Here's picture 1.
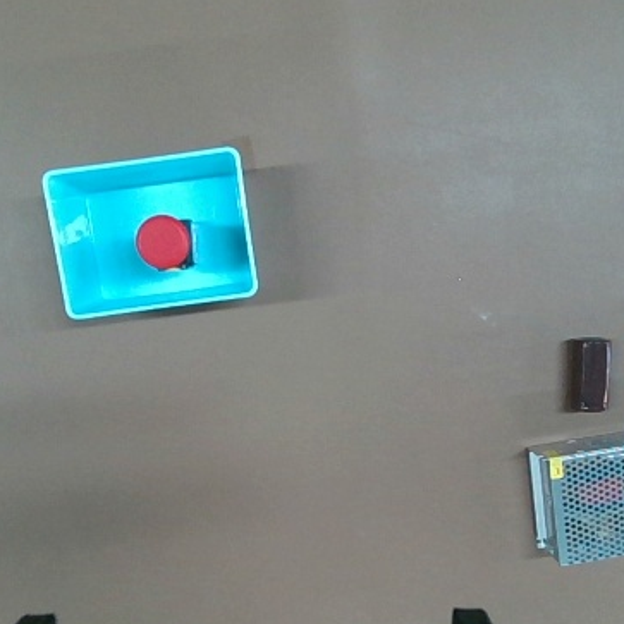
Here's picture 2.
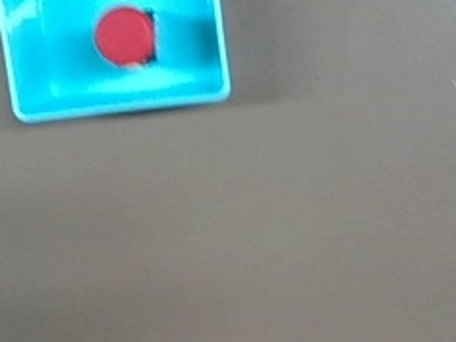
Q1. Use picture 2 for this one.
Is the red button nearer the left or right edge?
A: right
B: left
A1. B

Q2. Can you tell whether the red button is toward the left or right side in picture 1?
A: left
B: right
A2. A

